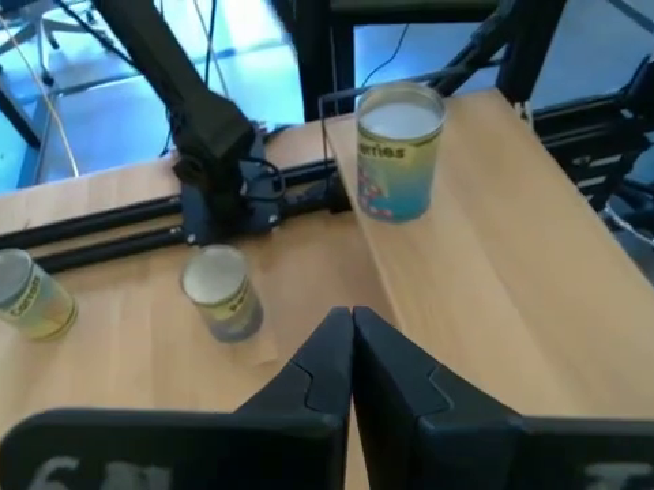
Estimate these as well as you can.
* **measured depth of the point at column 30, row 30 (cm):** 244.4
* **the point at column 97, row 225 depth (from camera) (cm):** 58.9
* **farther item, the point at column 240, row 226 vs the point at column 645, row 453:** point at column 240, row 226
